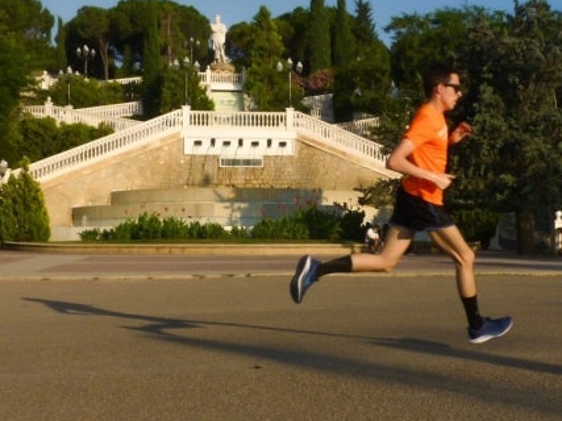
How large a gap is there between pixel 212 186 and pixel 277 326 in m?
42.5

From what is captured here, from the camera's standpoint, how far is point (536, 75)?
28.2m

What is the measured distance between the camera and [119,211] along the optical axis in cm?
4258

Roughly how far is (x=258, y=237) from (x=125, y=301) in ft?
67.1

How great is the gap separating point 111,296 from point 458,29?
53.8 m

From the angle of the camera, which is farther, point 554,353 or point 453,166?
point 453,166

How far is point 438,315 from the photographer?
33.3ft

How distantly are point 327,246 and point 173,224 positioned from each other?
6.25 m

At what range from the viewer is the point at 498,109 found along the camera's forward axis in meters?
28.1

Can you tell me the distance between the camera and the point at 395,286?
15261 millimetres

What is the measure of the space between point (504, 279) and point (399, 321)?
8.00 metres

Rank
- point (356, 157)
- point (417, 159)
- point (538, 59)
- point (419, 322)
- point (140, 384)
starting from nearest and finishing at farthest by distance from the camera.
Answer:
1. point (140, 384)
2. point (417, 159)
3. point (419, 322)
4. point (538, 59)
5. point (356, 157)

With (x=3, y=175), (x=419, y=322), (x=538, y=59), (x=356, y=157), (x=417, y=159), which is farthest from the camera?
(x=356, y=157)

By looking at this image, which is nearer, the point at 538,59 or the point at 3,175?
the point at 538,59

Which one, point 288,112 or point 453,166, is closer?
point 453,166

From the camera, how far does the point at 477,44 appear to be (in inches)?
1150

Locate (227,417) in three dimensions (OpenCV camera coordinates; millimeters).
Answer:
(-268, 1035, 4874)

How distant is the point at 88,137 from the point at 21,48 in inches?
345

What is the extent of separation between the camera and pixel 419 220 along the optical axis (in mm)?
7035

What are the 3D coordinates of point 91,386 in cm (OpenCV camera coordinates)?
(-114, 106, 591)

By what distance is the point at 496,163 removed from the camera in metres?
28.3

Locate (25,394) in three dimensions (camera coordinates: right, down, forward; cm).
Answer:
(-146, 105, 567)

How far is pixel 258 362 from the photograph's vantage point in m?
6.76
